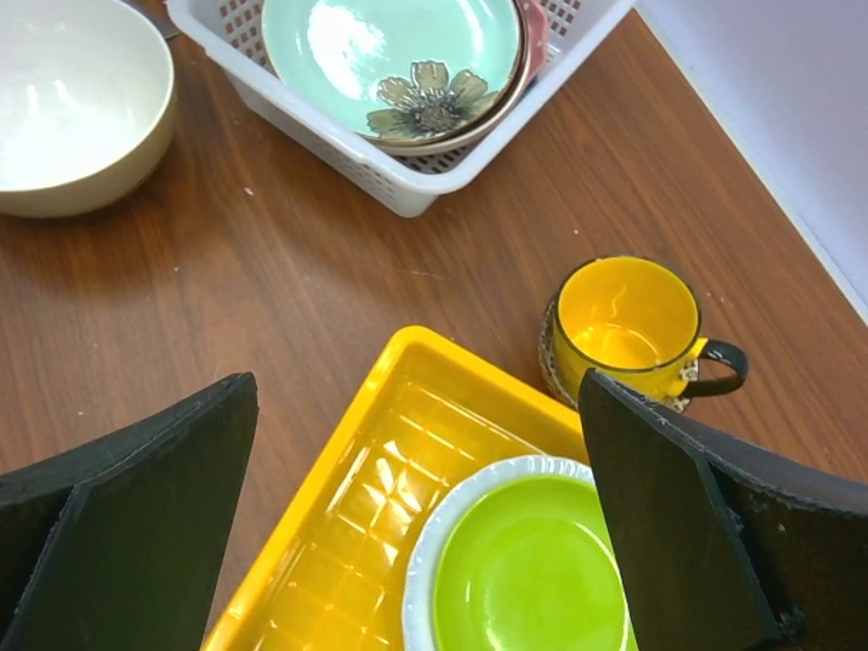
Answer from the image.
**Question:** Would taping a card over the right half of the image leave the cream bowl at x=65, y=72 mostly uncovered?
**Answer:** yes

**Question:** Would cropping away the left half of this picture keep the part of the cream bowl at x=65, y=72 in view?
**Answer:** no

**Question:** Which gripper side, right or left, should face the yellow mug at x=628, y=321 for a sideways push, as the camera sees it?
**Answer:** right

